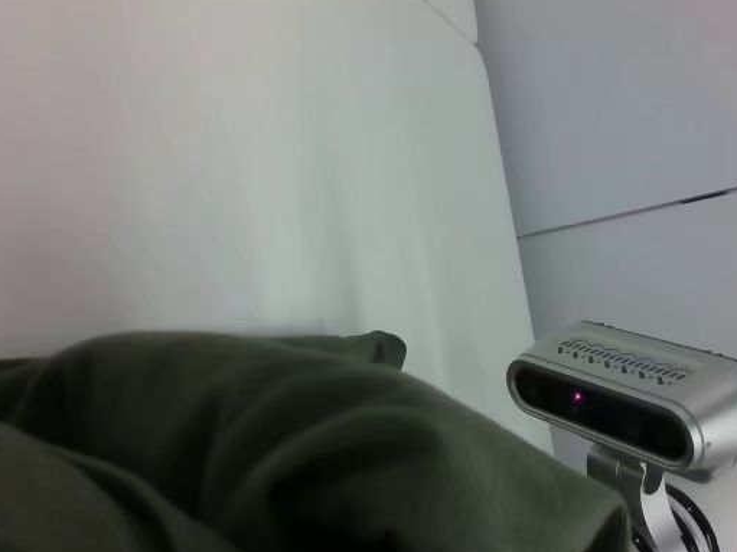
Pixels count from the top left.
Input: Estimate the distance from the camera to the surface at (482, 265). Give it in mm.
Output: about 774 mm
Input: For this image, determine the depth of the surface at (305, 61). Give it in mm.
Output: about 525 mm
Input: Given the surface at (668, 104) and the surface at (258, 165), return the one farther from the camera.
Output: the surface at (668, 104)
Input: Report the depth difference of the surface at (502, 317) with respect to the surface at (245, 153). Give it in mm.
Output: about 359 mm
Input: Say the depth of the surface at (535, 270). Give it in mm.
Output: about 916 mm
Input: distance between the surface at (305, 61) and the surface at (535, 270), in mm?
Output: about 461 mm
